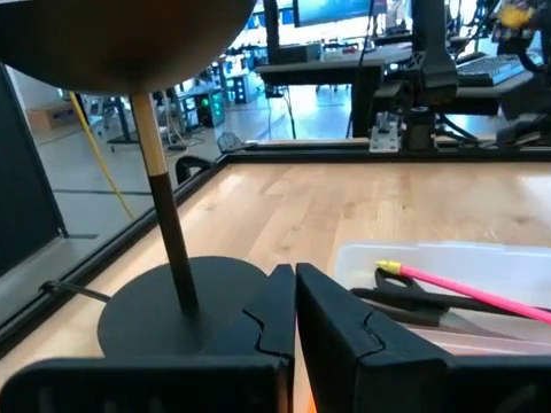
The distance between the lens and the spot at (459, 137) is 69.3 cm.
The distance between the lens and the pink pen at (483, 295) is 30.8 cm.
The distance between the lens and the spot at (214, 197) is 61.3 cm.
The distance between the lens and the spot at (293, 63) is 120.7 cm.
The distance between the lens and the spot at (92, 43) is 17.1 cm.
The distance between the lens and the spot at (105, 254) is 44.4 cm.
